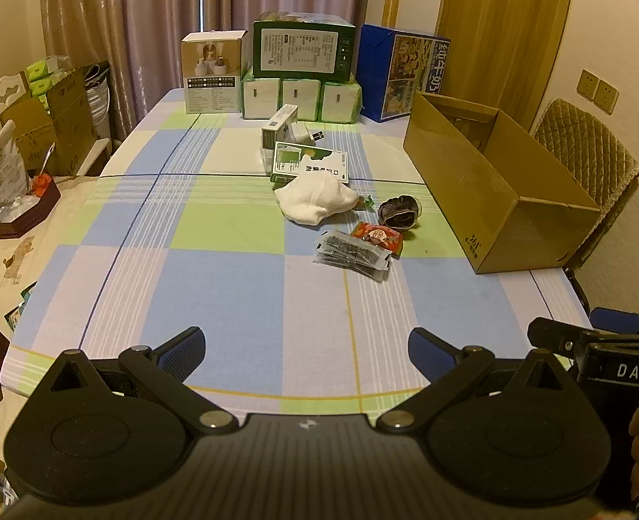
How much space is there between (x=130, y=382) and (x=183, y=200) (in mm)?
399

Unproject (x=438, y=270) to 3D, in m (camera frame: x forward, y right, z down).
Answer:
(0.385, 0.156, 0.014)

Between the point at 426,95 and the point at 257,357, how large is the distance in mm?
530

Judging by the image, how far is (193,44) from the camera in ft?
1.628

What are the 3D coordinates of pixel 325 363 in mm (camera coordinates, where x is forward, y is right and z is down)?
(288, 7, 100)

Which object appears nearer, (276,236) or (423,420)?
(423,420)

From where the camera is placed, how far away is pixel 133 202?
1.357 feet

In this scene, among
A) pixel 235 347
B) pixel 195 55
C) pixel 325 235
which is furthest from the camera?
pixel 195 55

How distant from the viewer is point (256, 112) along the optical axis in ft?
1.993

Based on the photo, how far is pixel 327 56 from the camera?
529 mm

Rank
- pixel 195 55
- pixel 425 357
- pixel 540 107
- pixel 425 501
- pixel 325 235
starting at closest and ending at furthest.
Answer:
pixel 425 501, pixel 425 357, pixel 325 235, pixel 195 55, pixel 540 107

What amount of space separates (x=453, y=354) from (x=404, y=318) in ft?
0.798

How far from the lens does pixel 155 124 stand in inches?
23.06

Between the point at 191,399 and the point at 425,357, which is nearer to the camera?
the point at 191,399

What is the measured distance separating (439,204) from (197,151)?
0.437 metres

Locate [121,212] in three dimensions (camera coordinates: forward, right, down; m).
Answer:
(0.397, -0.297, -0.071)

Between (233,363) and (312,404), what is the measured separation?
3.28 inches

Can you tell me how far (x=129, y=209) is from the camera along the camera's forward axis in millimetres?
402

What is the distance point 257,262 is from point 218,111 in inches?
18.09

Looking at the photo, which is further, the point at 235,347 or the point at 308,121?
the point at 308,121

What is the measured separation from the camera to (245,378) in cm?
26.8

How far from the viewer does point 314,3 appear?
116.2 cm

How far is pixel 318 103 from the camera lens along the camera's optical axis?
1.980ft
